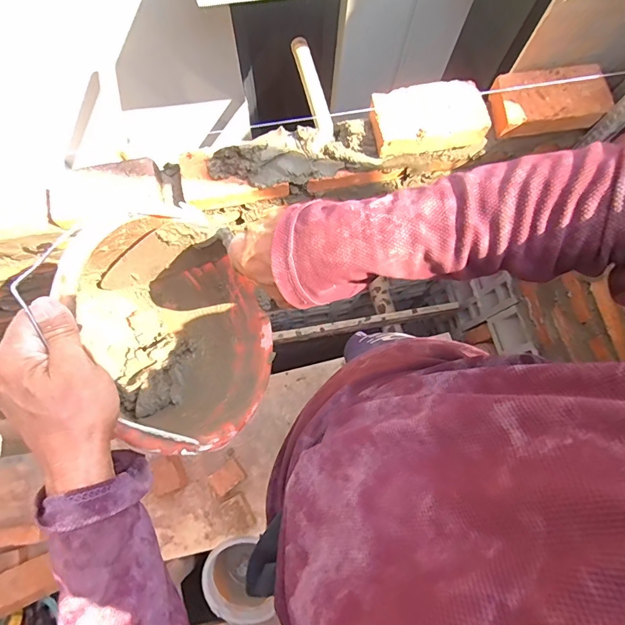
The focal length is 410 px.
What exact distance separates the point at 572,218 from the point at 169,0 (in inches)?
76.09

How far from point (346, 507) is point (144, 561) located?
15.2 centimetres

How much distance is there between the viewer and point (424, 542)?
0.213 meters

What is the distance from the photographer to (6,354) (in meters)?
0.266

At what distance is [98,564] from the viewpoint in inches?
10.16

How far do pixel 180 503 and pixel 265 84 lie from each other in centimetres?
197.6

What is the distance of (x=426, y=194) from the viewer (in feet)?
0.939

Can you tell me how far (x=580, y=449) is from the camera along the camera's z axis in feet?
0.590

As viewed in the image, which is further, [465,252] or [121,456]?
[121,456]

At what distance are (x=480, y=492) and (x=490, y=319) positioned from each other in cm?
118.3

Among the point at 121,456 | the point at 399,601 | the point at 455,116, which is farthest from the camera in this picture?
the point at 455,116

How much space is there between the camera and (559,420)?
0.646ft

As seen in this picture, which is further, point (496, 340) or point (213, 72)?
point (213, 72)

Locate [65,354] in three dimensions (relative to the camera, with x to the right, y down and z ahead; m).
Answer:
(-0.168, 0.029, 0.276)

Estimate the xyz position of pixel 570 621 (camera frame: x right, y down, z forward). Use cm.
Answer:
(8.8, 10.5, 13.8)

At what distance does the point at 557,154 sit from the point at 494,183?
0.148 ft

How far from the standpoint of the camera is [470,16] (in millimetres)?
1670

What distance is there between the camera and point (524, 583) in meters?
0.163

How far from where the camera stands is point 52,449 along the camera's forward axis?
26.5 centimetres

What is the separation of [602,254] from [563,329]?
2.698 ft

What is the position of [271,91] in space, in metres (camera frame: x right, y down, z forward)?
(-0.215, -1.157, 2.133)

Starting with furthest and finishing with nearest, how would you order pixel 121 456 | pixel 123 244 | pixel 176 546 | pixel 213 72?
pixel 213 72 → pixel 176 546 → pixel 123 244 → pixel 121 456

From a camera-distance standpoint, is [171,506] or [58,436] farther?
[171,506]
